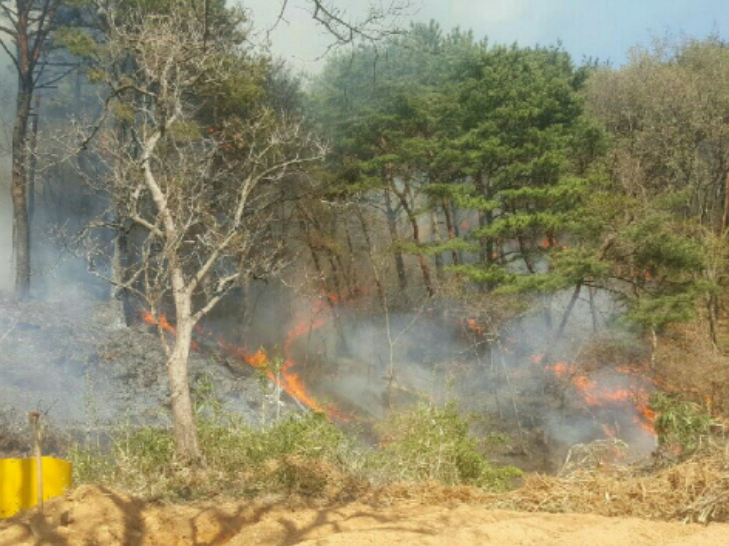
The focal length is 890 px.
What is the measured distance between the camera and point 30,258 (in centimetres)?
2645

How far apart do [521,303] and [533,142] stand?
499 centimetres

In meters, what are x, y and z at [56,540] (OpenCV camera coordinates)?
(-2.04, 1.77, 5.82)

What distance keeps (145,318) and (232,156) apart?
525cm

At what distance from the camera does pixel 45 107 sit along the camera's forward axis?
35.3m

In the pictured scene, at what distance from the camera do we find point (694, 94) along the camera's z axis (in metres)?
30.3

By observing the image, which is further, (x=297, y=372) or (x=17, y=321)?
(x=297, y=372)

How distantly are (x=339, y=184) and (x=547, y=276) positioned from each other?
25.3 ft

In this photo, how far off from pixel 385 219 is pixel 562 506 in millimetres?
26176

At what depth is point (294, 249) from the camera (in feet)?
102

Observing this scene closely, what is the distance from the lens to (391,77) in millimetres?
29283

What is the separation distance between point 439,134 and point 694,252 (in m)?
9.24

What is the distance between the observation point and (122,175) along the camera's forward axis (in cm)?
1323

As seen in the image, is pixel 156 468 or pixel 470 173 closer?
pixel 156 468

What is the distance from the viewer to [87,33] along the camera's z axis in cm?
2706

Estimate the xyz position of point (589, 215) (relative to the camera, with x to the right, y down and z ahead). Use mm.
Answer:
(6430, -1660, 25928)

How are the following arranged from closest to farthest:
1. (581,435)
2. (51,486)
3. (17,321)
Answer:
1. (51,486)
2. (17,321)
3. (581,435)

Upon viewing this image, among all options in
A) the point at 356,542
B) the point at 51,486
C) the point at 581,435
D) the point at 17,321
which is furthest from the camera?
the point at 581,435

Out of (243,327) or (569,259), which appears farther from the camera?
(243,327)

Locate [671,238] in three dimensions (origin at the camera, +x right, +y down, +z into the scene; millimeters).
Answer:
(8260, -937, 24508)

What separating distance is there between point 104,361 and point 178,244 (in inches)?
433

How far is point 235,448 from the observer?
31.9 feet

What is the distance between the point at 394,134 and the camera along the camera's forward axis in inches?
1148
